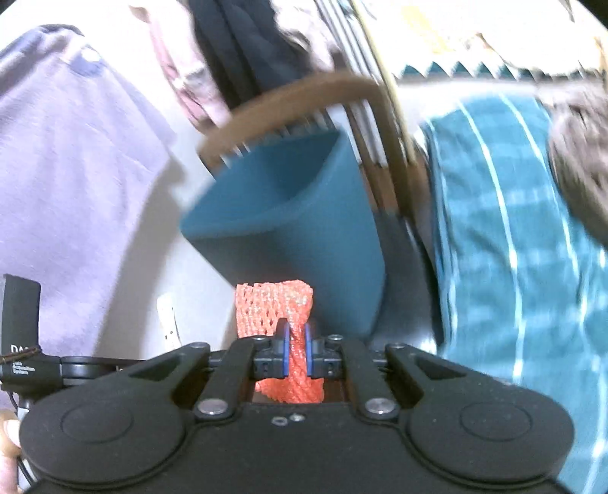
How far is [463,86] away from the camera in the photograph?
3.632ft

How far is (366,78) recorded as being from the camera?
17.52 inches

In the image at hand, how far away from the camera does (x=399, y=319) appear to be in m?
0.46

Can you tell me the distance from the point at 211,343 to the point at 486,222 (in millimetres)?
1009

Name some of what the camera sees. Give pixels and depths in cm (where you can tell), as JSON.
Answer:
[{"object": "teal checked cloth", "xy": [505, 228], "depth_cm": 32.6}, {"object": "bin", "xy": [296, 228], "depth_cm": 26.4}, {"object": "lilac garment", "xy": [68, 152], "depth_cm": 47.8}, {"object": "orange foam fruit net", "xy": [274, 308]}]

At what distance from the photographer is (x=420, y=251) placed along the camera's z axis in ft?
1.76

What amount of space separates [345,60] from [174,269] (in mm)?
1160

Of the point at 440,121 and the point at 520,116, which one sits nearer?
the point at 520,116

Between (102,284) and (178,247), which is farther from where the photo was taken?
(178,247)

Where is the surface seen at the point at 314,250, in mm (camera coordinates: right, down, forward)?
(16, -8, 291)

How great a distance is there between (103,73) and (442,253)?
95.1 centimetres

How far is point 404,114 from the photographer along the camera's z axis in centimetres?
132.3

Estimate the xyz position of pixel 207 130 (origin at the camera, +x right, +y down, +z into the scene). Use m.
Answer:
(-0.422, -0.593, 1.157)

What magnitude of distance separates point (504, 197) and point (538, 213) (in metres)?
0.06

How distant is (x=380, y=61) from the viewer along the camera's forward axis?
3.368 ft

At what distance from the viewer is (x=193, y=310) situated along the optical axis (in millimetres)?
990

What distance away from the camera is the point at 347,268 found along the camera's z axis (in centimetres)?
33.9

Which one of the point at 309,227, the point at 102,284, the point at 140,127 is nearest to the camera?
the point at 309,227
